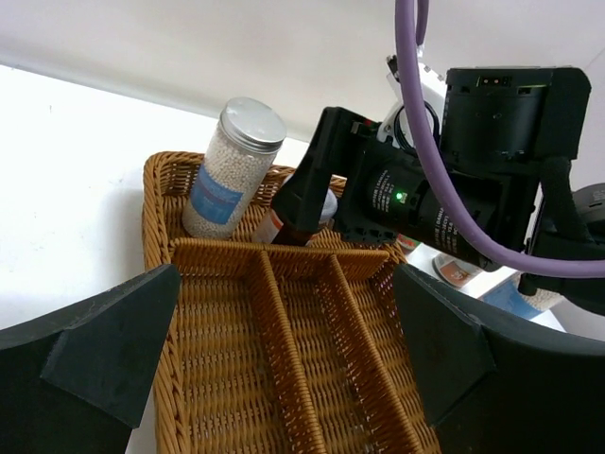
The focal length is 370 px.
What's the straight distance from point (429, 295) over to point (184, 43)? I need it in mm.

533 millimetres

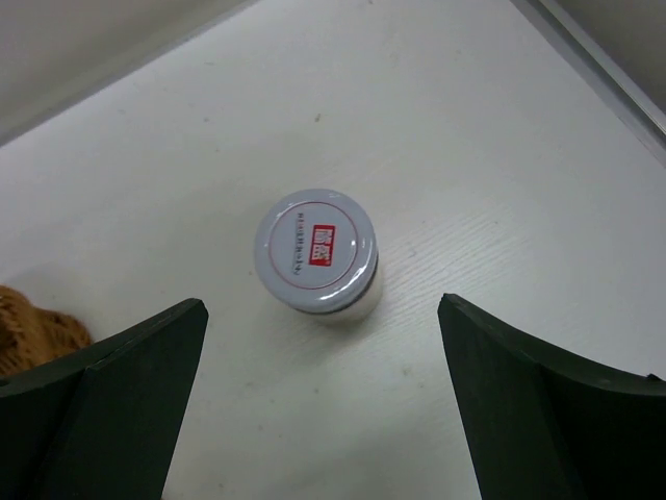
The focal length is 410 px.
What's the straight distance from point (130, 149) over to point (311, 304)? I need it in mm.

251 millimetres

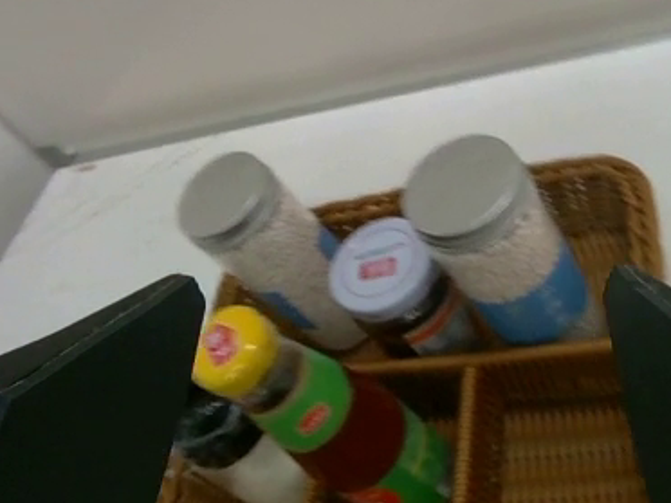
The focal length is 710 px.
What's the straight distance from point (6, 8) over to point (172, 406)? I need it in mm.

705 millimetres

